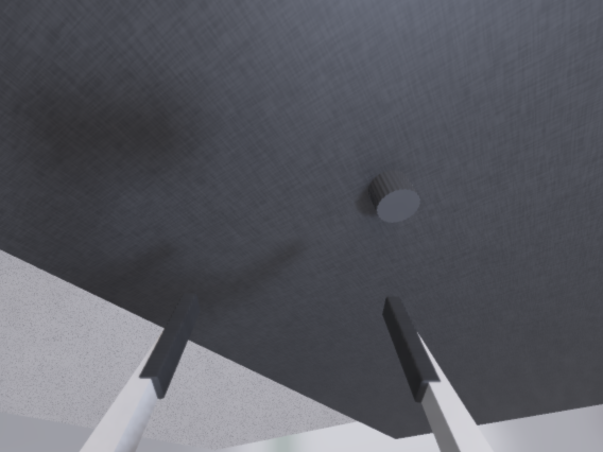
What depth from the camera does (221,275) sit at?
10.05 inches

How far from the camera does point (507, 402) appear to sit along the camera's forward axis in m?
0.624

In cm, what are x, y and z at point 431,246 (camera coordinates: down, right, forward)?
(1.8, 11.5, 24.8)

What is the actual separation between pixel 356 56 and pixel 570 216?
0.229 m

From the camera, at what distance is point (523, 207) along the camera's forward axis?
0.223 m

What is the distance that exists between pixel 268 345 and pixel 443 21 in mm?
358

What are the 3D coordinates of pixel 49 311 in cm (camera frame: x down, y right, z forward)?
(53.7, -159.0, 169.7)

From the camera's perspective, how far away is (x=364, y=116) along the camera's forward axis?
16.4 centimetres

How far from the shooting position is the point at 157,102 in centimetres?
14.9

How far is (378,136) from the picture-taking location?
0.567 feet

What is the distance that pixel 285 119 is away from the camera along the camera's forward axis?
16.1 cm

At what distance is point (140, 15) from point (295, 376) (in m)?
0.465

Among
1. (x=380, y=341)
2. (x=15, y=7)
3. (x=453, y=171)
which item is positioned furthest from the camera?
(x=380, y=341)

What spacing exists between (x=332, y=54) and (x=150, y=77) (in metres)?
0.095

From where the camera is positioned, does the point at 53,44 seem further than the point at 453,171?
No

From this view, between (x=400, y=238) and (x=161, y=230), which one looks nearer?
(x=161, y=230)

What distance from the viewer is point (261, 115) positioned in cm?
15.9
